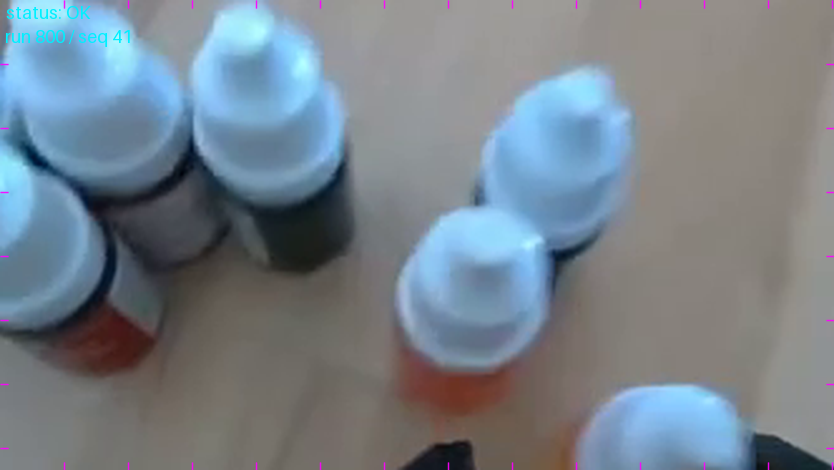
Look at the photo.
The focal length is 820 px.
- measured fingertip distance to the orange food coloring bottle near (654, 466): 17 millimetres
